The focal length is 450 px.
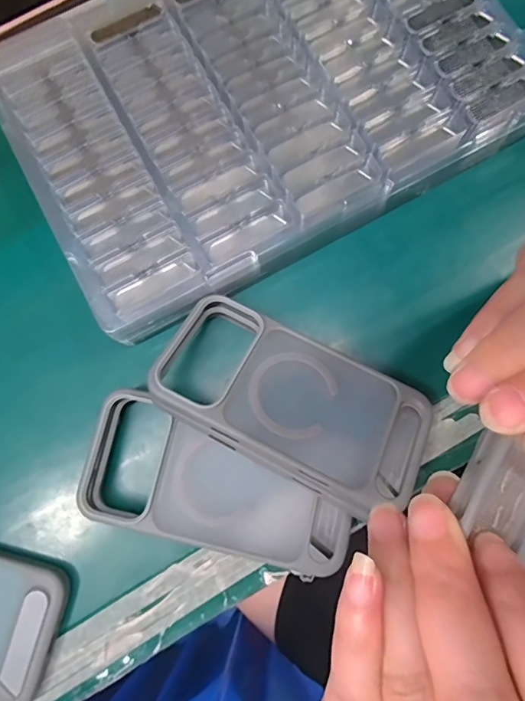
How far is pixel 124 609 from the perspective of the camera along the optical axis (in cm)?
30.1

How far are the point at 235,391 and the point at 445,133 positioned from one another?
0.735 feet

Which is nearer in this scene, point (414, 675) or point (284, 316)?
point (414, 675)

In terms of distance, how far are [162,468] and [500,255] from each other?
11.01 inches

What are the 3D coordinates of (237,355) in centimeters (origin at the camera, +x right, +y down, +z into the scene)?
(-1.7, 0.3, 31.6)

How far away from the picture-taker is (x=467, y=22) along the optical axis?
0.295m

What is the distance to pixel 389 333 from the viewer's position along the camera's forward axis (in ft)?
1.101

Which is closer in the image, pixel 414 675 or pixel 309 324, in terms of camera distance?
pixel 414 675

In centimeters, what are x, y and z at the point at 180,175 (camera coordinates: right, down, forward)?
(-5.5, -11.8, 29.9)

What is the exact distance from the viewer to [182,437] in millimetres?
284

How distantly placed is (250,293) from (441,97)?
18.7 cm

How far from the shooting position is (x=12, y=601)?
0.947ft

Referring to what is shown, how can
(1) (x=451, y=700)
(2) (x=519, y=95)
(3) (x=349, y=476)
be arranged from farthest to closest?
(2) (x=519, y=95) > (3) (x=349, y=476) > (1) (x=451, y=700)

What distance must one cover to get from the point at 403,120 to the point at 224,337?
0.193 m

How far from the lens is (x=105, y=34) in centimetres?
30.8

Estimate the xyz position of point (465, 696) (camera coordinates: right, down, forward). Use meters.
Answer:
(0.046, 0.078, 0.103)

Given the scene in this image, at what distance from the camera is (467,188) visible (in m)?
0.320

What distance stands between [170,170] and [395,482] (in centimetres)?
24.3

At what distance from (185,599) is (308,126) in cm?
32.4

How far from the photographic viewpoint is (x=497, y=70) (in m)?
0.291

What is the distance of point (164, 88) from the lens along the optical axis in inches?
12.09

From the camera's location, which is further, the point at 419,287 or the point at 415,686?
the point at 419,287

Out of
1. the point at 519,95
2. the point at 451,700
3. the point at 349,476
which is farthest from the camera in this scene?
the point at 519,95
